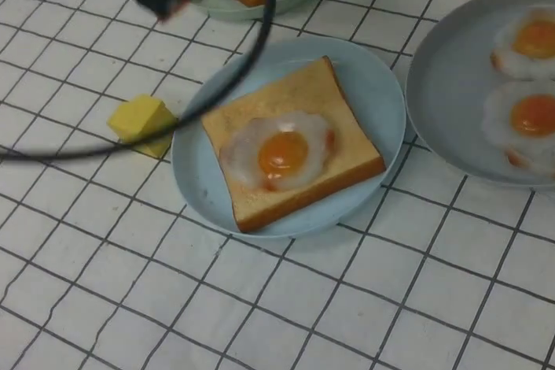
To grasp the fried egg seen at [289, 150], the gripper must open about nine centimetres.
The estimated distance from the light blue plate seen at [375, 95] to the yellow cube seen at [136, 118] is nineteen centimetres.
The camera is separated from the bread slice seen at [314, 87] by fifty-six centimetres.
